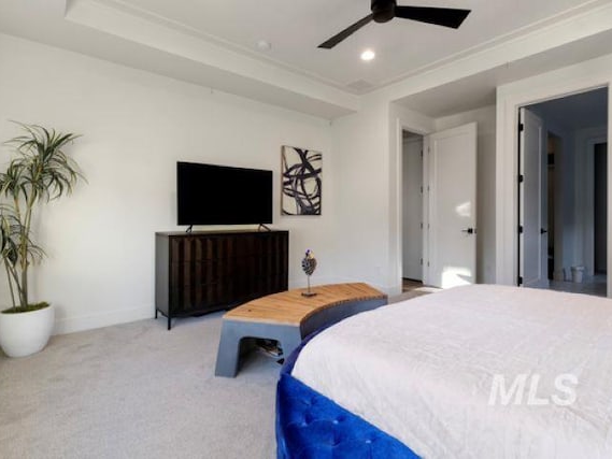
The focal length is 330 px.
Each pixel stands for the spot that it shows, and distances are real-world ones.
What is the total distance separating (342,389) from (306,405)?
0.53 ft

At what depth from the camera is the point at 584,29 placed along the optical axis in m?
2.88

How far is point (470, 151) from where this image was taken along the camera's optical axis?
4558mm

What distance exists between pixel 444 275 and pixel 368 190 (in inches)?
66.2

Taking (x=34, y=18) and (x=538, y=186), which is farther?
(x=538, y=186)

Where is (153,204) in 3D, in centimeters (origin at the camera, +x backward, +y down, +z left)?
(-357, -27, 164)

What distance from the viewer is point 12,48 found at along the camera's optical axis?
283cm

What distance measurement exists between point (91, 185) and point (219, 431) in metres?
2.63

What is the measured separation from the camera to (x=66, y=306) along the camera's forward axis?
3071 millimetres

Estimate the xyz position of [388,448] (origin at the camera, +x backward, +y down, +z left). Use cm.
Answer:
(-97, 64, -24)

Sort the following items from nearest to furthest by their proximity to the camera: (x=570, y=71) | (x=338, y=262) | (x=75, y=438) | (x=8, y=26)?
(x=75, y=438)
(x=8, y=26)
(x=570, y=71)
(x=338, y=262)

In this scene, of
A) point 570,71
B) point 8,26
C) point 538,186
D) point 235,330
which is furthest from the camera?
point 538,186

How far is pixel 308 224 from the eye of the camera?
500cm

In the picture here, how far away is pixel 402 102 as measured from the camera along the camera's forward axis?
450cm

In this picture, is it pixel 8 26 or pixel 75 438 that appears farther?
pixel 8 26

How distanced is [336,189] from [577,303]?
3788 mm

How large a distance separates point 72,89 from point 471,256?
16.2 ft

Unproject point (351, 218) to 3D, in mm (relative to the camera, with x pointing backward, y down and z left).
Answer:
(-5044, -163, -684)

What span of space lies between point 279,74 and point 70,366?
11.3 ft

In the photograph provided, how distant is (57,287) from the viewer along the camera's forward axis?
3034 millimetres

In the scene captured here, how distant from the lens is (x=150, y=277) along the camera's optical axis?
3.57 m

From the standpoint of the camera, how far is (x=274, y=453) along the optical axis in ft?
5.08
